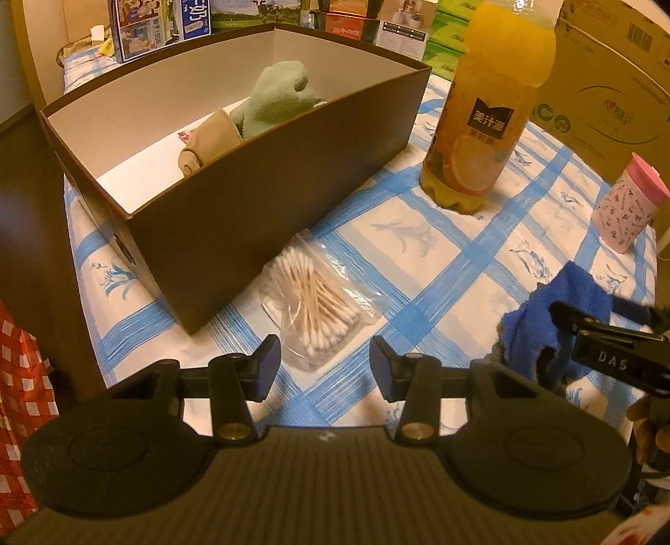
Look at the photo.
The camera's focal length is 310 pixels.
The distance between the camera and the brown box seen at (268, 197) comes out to 189 mm.
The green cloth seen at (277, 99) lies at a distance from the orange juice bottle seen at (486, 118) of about 210 mm.
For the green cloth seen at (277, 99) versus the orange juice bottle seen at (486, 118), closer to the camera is the orange juice bottle.
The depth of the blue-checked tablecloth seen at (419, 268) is 267 mm.
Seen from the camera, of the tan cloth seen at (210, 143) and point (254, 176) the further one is the tan cloth seen at (210, 143).
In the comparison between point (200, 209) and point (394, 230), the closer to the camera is point (200, 209).
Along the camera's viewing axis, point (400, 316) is 237 mm out.
